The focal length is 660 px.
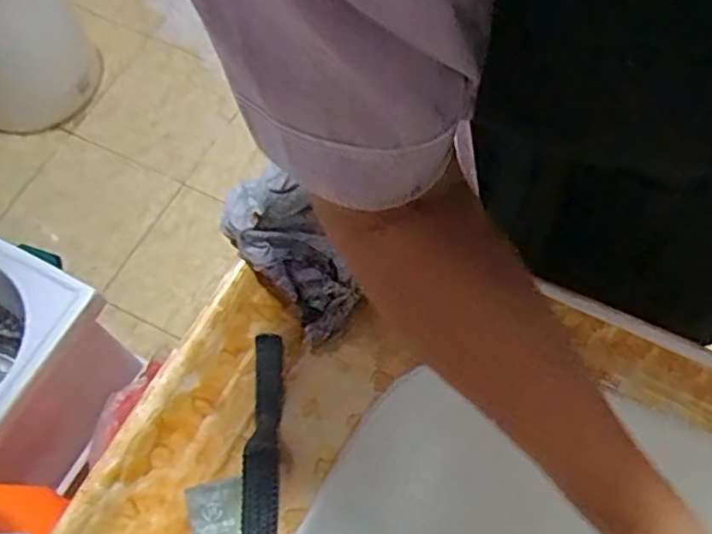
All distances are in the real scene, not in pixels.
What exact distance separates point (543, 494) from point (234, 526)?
26.4 cm

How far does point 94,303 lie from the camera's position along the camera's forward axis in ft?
3.261

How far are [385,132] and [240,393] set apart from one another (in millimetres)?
296

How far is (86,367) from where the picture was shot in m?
1.085

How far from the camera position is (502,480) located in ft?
1.797

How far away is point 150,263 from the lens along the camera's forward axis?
160.2 cm

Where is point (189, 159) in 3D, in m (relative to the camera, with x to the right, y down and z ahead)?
(-0.376, -0.239, 1.730)

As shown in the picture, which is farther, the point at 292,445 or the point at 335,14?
the point at 292,445

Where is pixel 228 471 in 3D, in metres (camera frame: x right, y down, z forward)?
(-0.092, 0.153, 0.498)

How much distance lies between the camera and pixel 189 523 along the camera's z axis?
1.583 ft

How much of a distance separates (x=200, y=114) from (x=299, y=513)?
1479 millimetres

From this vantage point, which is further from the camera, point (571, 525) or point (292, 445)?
point (571, 525)

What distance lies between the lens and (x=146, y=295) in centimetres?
156.2

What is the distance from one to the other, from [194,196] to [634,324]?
53.28 inches

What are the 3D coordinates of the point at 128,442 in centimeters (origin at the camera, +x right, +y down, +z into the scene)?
(-15.4, 12.4, 47.8)

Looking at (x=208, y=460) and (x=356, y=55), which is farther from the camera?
(x=208, y=460)

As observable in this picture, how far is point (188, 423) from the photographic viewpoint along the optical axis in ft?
1.655

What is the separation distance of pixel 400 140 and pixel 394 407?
0.286 meters

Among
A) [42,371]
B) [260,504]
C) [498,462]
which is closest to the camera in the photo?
[260,504]

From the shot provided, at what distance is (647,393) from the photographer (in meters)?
0.462

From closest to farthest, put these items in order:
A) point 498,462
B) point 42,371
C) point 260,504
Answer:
point 260,504 < point 498,462 < point 42,371

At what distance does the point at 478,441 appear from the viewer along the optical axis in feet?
1.791

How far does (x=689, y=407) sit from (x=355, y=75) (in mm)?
356
